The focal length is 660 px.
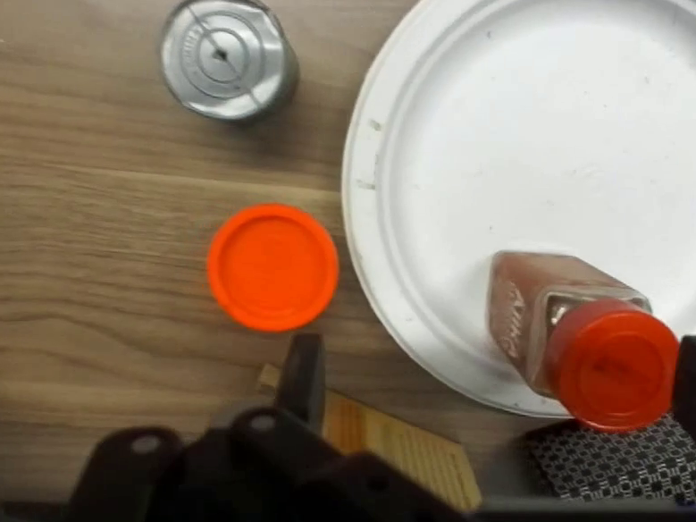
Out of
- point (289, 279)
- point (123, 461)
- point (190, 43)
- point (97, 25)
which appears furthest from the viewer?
point (97, 25)

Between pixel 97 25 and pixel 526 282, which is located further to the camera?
pixel 97 25

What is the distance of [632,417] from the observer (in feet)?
0.70

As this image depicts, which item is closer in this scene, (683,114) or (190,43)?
(190,43)

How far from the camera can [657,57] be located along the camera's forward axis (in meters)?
0.29

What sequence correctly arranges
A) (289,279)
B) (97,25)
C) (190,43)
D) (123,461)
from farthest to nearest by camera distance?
(97,25), (289,279), (190,43), (123,461)

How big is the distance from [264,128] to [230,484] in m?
0.21

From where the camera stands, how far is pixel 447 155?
0.995ft

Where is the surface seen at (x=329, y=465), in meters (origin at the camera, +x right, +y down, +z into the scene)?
(-0.003, 0.030, 0.098)

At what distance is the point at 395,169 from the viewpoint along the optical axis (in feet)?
0.98

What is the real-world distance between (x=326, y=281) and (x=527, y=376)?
3.42 inches

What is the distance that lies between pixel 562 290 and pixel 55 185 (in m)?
0.23

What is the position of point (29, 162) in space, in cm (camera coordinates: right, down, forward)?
(-14.4, -4.5, 30.3)

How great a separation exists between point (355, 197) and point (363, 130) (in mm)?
29

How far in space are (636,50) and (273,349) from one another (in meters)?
0.22

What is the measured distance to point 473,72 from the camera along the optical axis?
29.5 cm

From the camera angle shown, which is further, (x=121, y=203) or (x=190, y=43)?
(x=121, y=203)

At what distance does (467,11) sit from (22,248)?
22.7 cm

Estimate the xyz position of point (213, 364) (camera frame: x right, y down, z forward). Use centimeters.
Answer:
(-6.6, 5.1, 32.4)

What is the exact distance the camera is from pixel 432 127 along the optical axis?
0.30 m

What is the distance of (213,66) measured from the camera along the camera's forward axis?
233 millimetres

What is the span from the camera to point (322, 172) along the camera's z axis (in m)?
0.31

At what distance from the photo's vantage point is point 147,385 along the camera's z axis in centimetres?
32.6
